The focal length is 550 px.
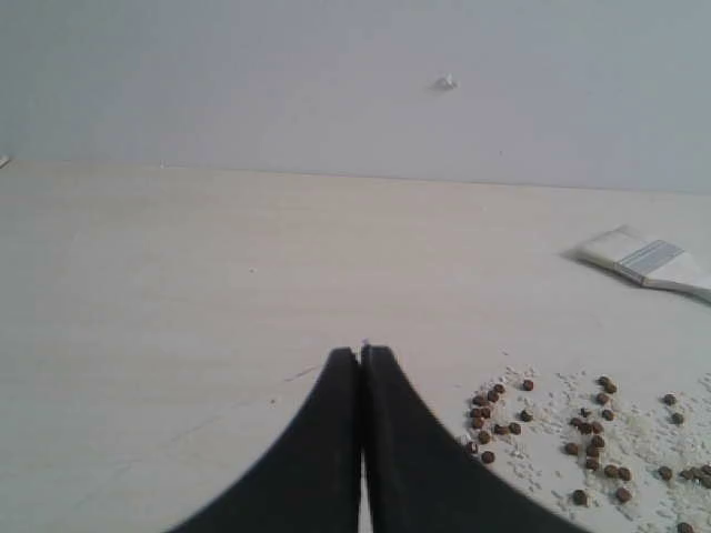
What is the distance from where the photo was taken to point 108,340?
41.1cm

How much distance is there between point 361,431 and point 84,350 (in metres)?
0.364

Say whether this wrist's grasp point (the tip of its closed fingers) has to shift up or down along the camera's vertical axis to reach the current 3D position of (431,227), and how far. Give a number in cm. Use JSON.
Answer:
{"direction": "up", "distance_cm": 4.8}

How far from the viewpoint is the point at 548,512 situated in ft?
0.200

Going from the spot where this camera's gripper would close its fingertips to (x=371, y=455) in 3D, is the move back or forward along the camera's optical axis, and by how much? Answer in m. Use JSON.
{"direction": "back", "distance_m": 0.029}

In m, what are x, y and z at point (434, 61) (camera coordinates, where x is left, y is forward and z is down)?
(-0.091, 0.616, -0.202)

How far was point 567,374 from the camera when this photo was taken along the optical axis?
41.3 cm

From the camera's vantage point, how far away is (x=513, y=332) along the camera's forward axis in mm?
452

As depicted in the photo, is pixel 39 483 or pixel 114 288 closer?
pixel 39 483

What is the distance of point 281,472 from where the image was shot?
7.2cm

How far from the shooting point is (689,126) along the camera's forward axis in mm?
674

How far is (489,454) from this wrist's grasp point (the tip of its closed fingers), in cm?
25.9

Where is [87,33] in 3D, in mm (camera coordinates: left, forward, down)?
(281, 583, -220)

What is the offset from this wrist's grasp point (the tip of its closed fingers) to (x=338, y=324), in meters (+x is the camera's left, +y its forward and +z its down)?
(0.014, 0.325, 0.036)

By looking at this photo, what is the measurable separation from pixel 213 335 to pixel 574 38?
1.622 ft

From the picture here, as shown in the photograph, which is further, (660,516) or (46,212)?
(46,212)

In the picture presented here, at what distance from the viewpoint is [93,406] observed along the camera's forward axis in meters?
0.358

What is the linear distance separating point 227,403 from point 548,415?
218 mm

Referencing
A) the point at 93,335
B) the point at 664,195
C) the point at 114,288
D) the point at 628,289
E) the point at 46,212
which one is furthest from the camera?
the point at 664,195

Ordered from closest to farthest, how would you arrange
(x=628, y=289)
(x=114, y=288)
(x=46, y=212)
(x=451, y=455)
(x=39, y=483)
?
(x=451, y=455) < (x=39, y=483) < (x=114, y=288) < (x=628, y=289) < (x=46, y=212)

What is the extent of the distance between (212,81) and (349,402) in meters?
0.588

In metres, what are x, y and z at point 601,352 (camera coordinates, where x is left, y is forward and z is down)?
(-0.197, 0.437, 0.088)

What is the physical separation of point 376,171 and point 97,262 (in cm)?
34.4

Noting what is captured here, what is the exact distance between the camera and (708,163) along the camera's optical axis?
2.315 ft

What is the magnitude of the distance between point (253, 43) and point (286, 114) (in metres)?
0.086

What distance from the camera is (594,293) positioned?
50.9 centimetres

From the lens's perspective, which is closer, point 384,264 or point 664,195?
point 384,264
